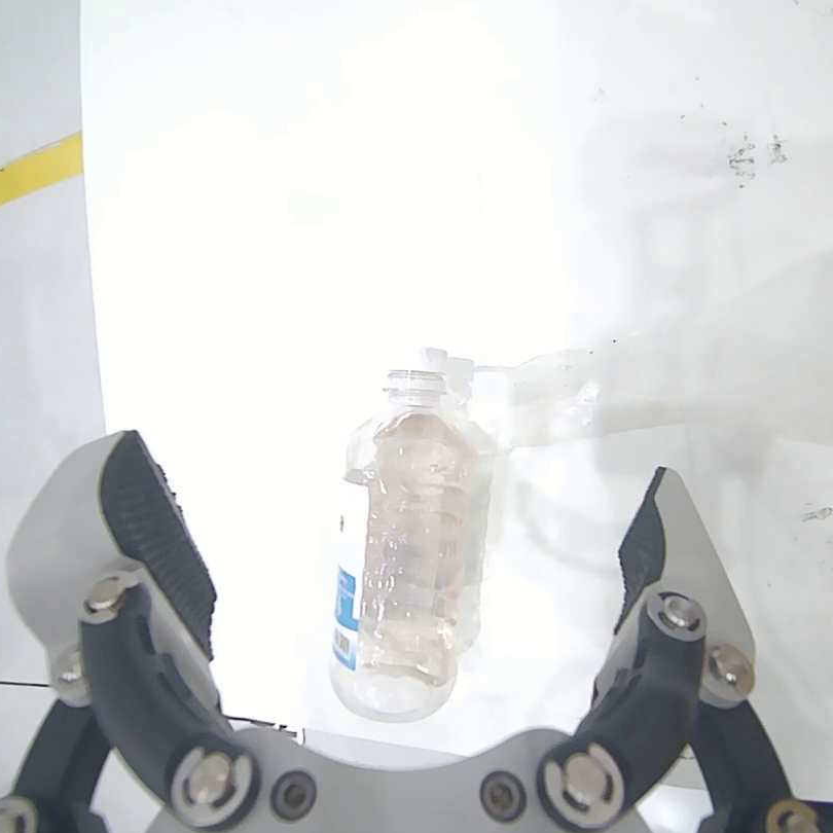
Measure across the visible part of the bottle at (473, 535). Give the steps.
True span ~ 15.4 cm
Edges: (465, 359), (478, 635)
Apparent span = sqrt((478 - 465)**2 + (635 - 359)**2) = 276 px
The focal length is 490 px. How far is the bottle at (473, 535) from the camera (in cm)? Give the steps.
Distance = focal length * true span / apparent span = 490 * 15.4 / 276 = 27.3 cm
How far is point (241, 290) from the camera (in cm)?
30.5
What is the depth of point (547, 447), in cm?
25.7
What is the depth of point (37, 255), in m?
1.193
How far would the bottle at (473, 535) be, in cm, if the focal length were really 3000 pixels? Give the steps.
Distance = focal length * true span / apparent span = 3000 * 15.4 / 276 = 167.4 cm
